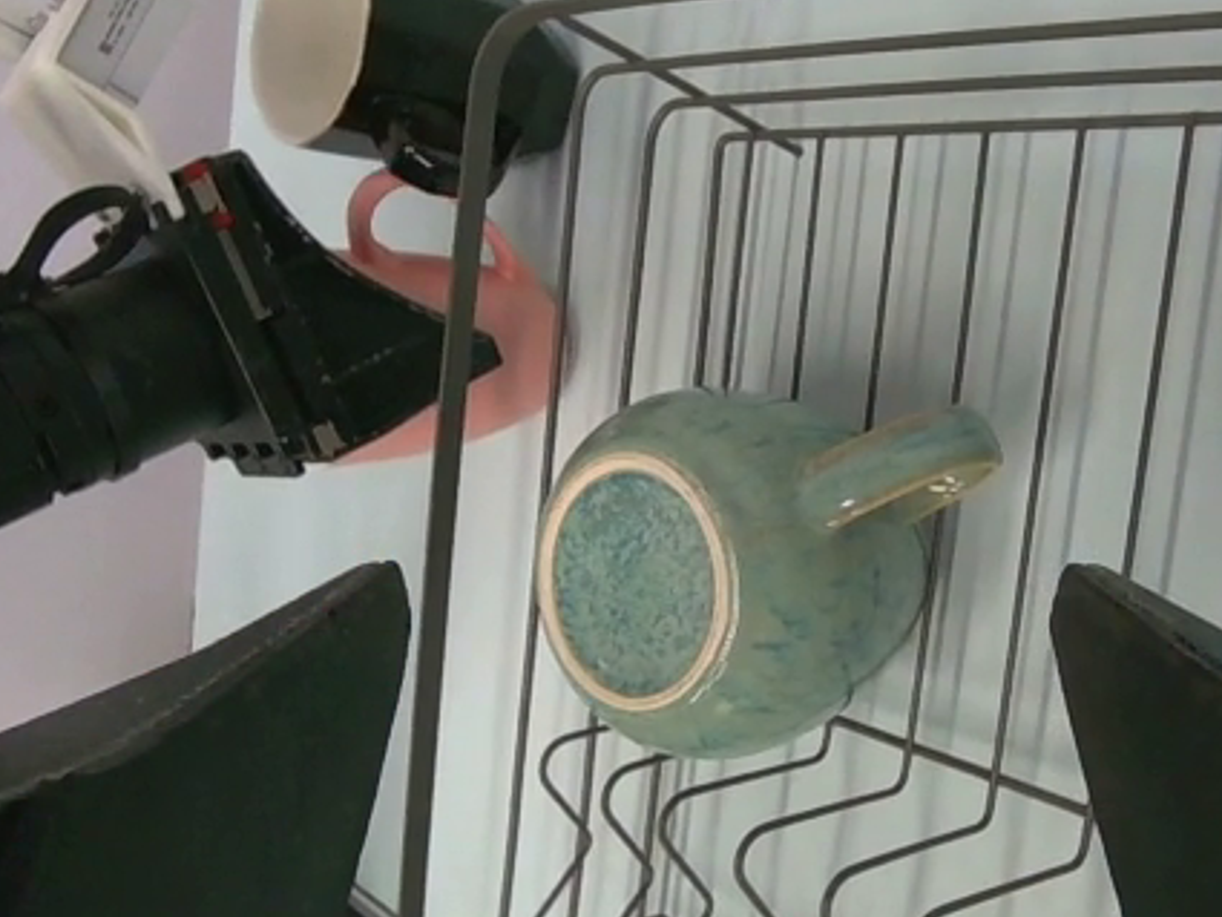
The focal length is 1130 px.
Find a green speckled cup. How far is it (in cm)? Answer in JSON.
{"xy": [734, 550], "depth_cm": 28.5}
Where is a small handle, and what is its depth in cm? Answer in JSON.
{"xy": [918, 464], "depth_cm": 28.3}
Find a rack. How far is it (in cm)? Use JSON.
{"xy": [875, 191], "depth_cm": 38.0}
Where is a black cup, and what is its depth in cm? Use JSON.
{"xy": [369, 27], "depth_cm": 38.7}
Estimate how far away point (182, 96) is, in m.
0.732
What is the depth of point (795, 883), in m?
0.404
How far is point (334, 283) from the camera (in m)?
0.368
